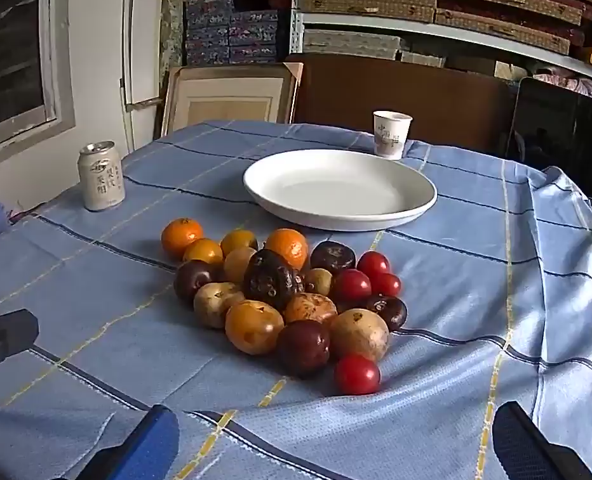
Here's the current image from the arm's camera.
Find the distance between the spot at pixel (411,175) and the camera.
56.3 centimeters
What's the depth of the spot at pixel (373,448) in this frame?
21.3 centimeters
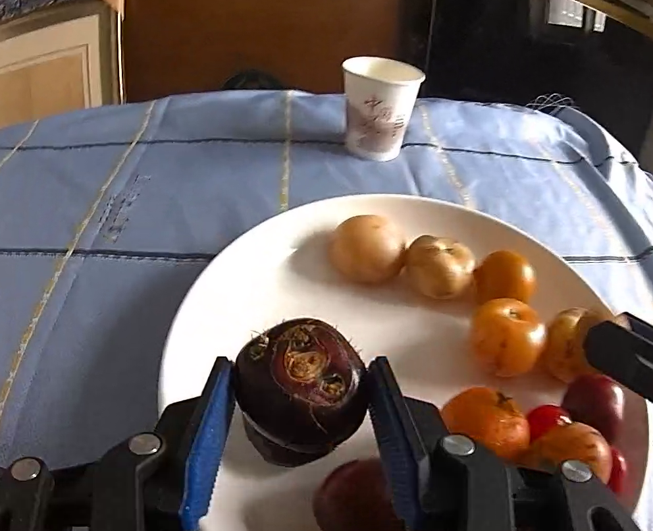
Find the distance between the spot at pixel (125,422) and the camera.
17.5 centimeters
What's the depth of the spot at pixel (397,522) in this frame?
12.0 centimeters
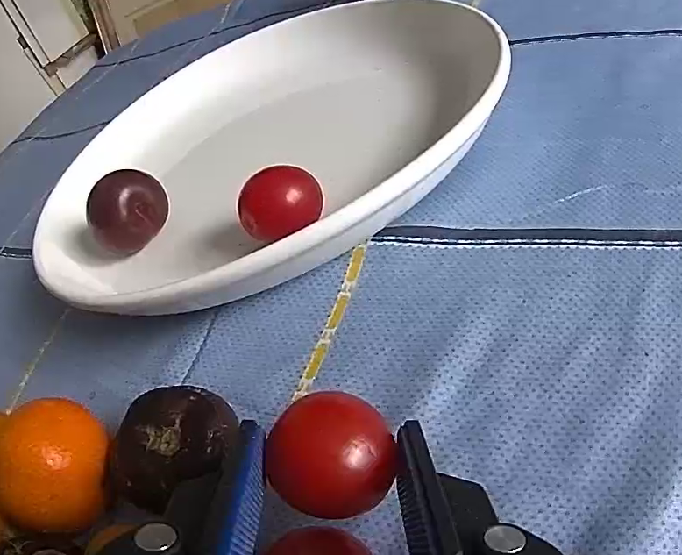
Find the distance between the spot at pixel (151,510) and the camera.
14.5 centimeters
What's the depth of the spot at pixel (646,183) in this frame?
17.7 centimeters
